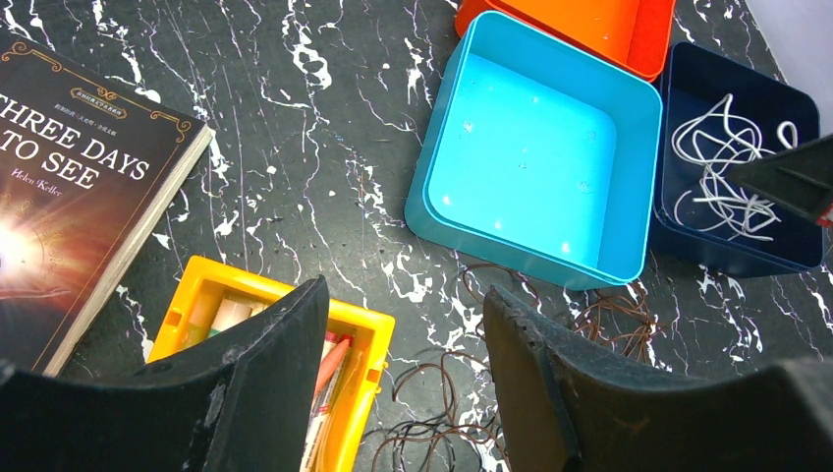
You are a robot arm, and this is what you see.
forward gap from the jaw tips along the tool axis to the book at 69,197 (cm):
11.5
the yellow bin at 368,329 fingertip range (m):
0.108
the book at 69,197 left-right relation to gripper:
left
